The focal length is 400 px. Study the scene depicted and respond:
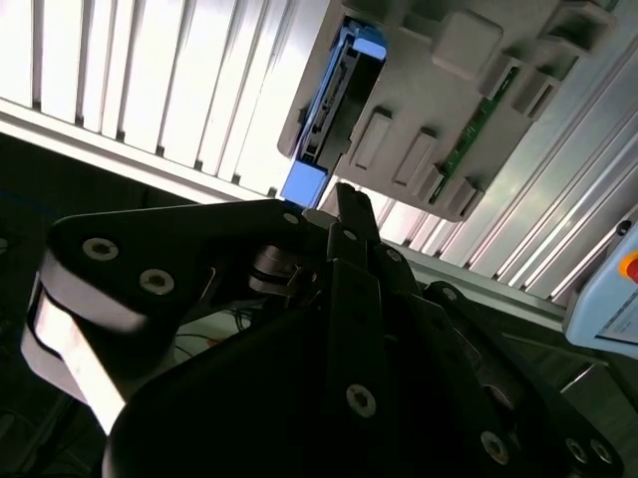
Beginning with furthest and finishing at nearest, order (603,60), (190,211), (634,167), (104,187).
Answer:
(104,187), (634,167), (603,60), (190,211)

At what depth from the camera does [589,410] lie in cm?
179.5

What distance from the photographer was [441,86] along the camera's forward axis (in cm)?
34.5

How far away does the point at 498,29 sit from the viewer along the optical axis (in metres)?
0.200

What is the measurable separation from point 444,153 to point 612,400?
1.994 m

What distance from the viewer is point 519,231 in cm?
42.8

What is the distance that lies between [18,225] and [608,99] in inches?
68.93

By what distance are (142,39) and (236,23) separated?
8.6 centimetres

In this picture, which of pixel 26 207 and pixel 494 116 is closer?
pixel 494 116

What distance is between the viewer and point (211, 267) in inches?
3.90

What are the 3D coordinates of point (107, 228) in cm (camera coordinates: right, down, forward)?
(-4.4, -0.2, 8.2)

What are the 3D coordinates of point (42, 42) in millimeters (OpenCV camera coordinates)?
(-244, -172, 345)

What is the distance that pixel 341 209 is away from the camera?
5.57 inches

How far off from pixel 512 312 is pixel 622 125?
23.9 cm

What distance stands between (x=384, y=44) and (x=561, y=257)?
0.371 m

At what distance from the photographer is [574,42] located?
294 millimetres

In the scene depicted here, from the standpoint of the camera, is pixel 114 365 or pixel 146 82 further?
pixel 146 82

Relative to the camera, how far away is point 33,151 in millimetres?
1285

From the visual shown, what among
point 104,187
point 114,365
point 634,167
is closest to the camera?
point 114,365

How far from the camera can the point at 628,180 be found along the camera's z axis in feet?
1.285

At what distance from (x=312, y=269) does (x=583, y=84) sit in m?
0.361

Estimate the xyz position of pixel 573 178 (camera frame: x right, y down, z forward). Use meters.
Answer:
(0.257, -0.058, 0.393)

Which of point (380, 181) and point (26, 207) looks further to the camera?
point (26, 207)
